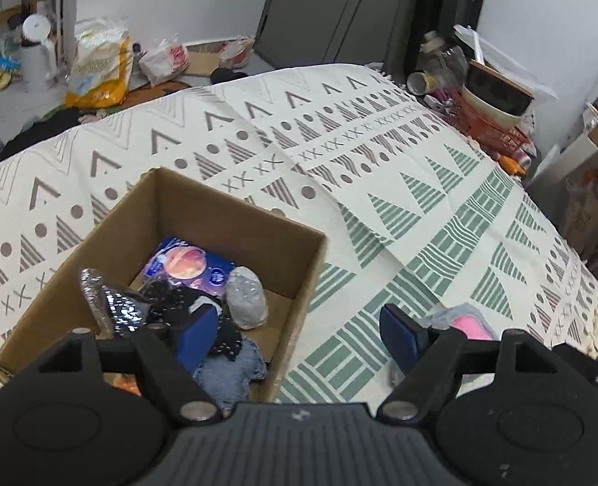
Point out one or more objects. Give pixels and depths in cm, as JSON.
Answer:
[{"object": "cloth", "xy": [395, 178], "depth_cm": 48.0}, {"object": "open box", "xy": [229, 214], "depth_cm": 26.8}, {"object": "shiny crinkled wrapper", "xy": [94, 293], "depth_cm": 20.2}]

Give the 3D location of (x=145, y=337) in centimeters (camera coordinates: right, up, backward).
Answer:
(-4.4, -2.8, -9.0)

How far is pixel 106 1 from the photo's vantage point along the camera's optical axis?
85.7 centimetres

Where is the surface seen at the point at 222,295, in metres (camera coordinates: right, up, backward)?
(-0.062, -0.044, -0.277)

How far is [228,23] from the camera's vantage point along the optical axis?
4.390 feet

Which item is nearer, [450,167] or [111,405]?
[111,405]

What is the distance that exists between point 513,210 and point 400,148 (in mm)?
238

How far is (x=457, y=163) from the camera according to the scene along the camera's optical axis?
557mm

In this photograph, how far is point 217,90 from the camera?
49.5cm

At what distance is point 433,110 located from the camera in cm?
71.4

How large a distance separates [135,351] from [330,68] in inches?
26.44

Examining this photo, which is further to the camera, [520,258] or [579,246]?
[579,246]

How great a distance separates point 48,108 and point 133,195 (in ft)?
3.780

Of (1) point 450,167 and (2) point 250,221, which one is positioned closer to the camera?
(2) point 250,221

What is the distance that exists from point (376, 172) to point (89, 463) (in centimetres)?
48.1

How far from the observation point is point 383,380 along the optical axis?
0.959 feet

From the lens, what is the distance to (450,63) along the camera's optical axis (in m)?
0.701

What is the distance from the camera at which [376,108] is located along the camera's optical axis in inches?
22.96
